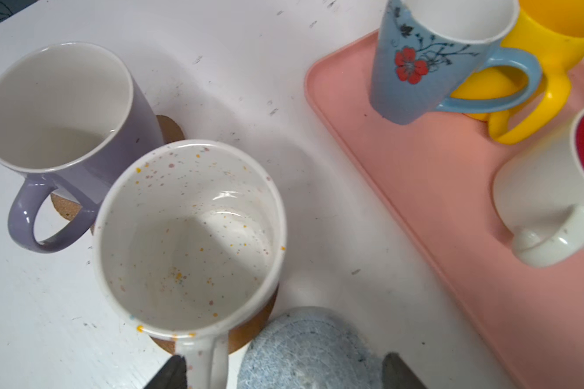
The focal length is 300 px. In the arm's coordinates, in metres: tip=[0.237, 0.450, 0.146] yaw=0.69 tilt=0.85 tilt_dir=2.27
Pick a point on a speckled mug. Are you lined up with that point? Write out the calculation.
Speckled mug: at (192, 222)
Spot straight below the gripper: (283, 346)
Error right in the picture ≈ -0.069 m
Error up in the picture ≈ 0.081 m
Picture right, in the arm's axes = (cos(yaw), sin(yaw)) = (cos(0.69), sin(0.69)) = (0.771, 0.637)
Picture up, in the arm's axes = (-sin(yaw), cos(yaw)) = (-0.637, 0.771)
Move = error right × picture right + error up × picture up = -0.069 × (0.771, 0.637) + 0.081 × (-0.637, 0.771) = (-0.105, 0.018) m
New position = tip + move = (0.237, 0.450) + (-0.105, 0.018) = (0.132, 0.468) m
Length of the move = √((-0.105)² + 0.018²) = 0.107 m
Lined up (within 0.02 m)? 0.107 ≥ 0.02, so no
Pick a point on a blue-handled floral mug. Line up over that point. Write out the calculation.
Blue-handled floral mug: at (452, 7)
Spot straight below the gripper: (283, 346)
Error right in the picture ≈ 0.134 m
Error up in the picture ≈ 0.229 m
Picture right, in the arm's axes = (cos(yaw), sin(yaw)) = (cos(0.69), sin(0.69)) = (0.771, 0.637)
Picture up, in the arm's axes = (-sin(yaw), cos(yaw)) = (-0.637, 0.771)
Move = error right × picture right + error up × picture up = 0.134 × (0.771, 0.637) + 0.229 × (-0.637, 0.771) = (-0.043, 0.262) m
New position = tip + move = (0.237, 0.450) + (-0.043, 0.262) = (0.194, 0.712) m
Length of the move = √((-0.043)² + 0.262²) = 0.266 m
Already lined up (within 0.02 m)? 0.266 ≥ 0.02, so no
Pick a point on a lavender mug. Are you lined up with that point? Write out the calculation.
Lavender mug: at (69, 124)
Spot straight below the gripper: (283, 346)
Error right in the picture ≈ -0.165 m
Error up in the picture ≈ 0.148 m
Picture right, in the arm's axes = (cos(yaw), sin(yaw)) = (cos(0.69), sin(0.69)) = (0.771, 0.637)
Picture up, in the arm's axes = (-sin(yaw), cos(yaw)) = (-0.637, 0.771)
Move = error right × picture right + error up × picture up = -0.165 × (0.771, 0.637) + 0.148 × (-0.637, 0.771) = (-0.221, 0.009) m
New position = tip + move = (0.237, 0.450) + (-0.221, 0.009) = (0.016, 0.459) m
Length of the move = √((-0.221)² + 0.009²) = 0.221 m
Lined up (within 0.02 m)? 0.221 ≥ 0.02, so no
